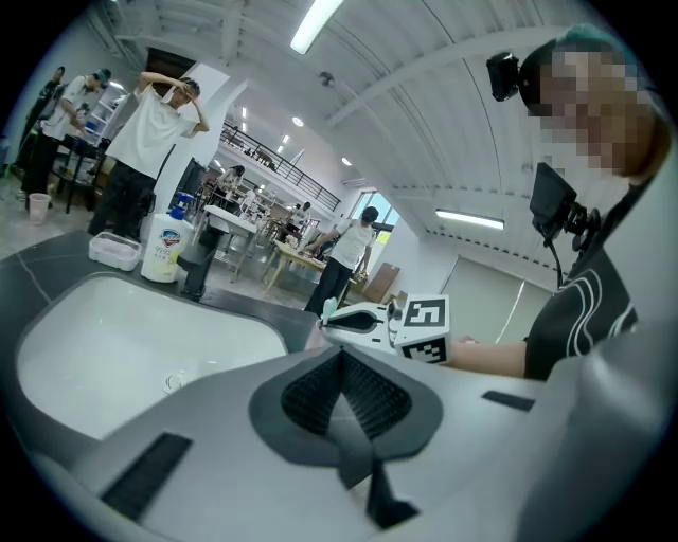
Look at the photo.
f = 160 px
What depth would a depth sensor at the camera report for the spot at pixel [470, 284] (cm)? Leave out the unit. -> 302
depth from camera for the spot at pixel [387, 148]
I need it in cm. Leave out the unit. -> 203
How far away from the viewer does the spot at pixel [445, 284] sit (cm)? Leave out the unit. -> 341
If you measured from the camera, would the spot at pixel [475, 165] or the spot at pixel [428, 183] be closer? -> spot at pixel [475, 165]
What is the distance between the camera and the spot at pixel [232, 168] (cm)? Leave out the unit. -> 238
